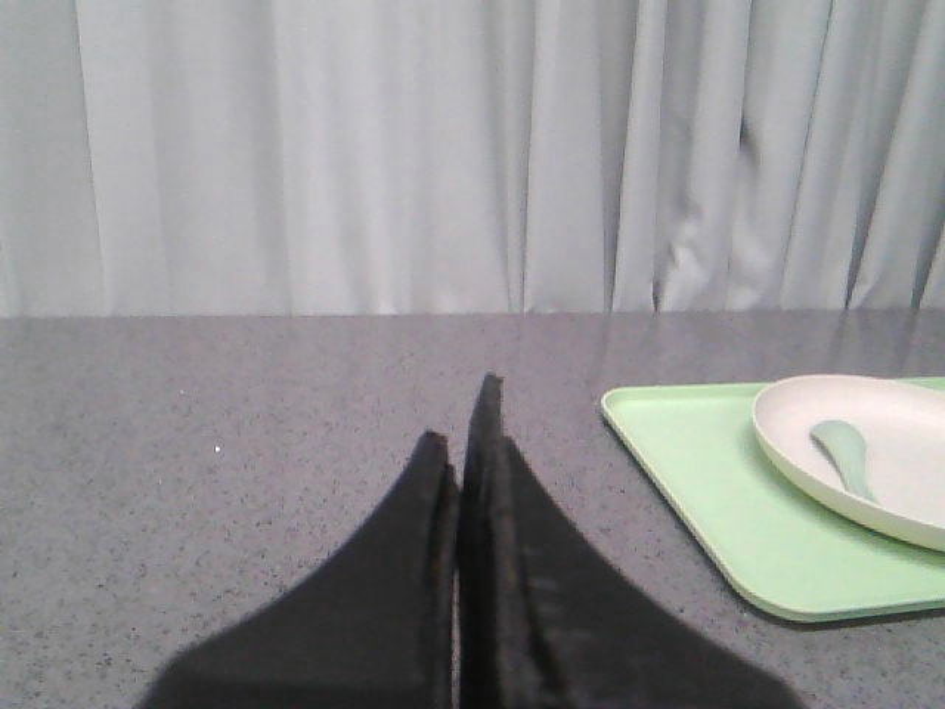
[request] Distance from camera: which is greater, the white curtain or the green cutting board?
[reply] The white curtain
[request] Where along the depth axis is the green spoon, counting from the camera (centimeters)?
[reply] Around 53.7 centimeters
